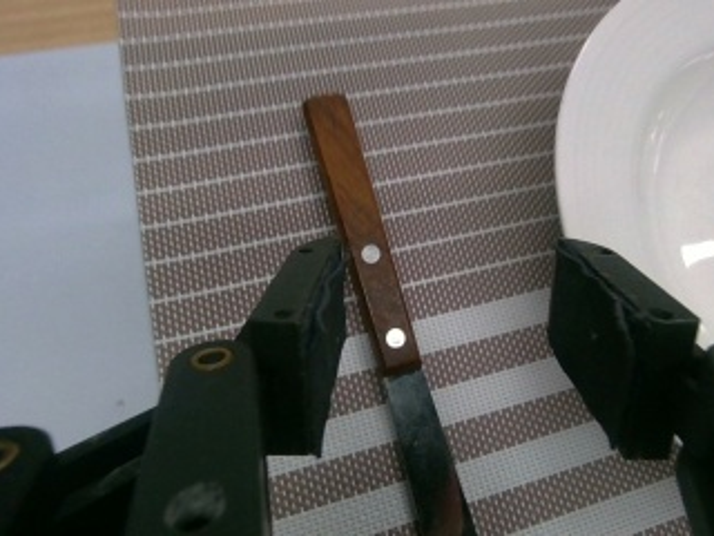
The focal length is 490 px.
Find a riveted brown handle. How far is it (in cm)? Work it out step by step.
Pixel: (329, 117)
Endpoints: (323, 97), (401, 372)
Apparent size = sqrt((401 - 323)^2 + (372 - 97)^2) = 286 px
True size ≈ 9.8 cm
Depth = focal length * true size / apparent size = 490 * 9.8 / 286 = 16.8 cm
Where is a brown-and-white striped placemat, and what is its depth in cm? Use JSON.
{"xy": [449, 70], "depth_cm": 19.5}
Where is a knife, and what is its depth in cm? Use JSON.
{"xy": [442, 514], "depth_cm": 13.8}
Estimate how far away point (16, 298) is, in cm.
14.7
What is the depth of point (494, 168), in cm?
18.2
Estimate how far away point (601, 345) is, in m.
0.084
